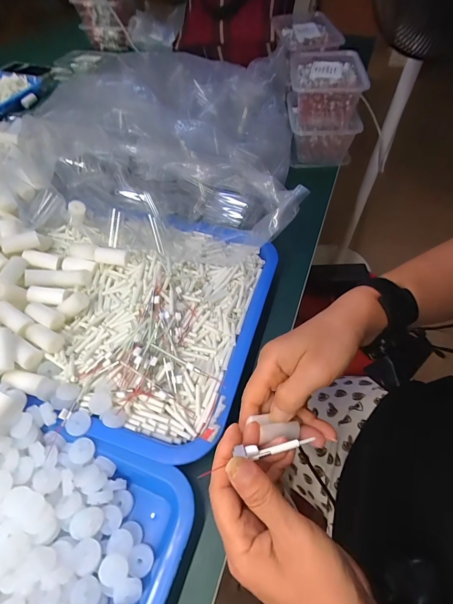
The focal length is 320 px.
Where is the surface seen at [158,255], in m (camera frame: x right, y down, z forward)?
(-0.084, -0.058, 0.394)

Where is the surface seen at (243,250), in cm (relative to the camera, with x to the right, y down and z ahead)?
(2.3, -6.9, 43.0)

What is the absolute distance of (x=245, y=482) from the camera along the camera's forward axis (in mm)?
209

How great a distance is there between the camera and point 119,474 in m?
0.293

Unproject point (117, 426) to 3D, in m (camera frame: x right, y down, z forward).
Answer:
(-0.100, 0.114, 0.295)

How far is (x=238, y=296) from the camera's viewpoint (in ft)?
1.243

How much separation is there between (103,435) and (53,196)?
0.309m

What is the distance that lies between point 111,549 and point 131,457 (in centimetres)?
6.5

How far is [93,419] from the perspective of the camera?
0.993ft

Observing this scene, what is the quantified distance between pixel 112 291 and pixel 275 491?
283 mm

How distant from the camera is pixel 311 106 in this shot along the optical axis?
527mm

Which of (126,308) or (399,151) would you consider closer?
(126,308)

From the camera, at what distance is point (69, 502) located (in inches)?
10.43

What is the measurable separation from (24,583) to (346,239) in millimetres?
1622

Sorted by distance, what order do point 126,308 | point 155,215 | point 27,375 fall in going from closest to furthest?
point 27,375 → point 126,308 → point 155,215

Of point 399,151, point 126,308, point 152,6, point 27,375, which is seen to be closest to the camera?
point 27,375

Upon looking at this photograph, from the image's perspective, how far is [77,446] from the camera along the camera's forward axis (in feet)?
0.929

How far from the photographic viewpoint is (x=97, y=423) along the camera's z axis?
0.301 meters

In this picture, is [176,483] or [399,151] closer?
[176,483]

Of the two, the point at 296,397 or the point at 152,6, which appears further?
the point at 152,6

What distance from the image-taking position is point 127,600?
244mm

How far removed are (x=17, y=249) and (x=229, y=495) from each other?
14.22 inches
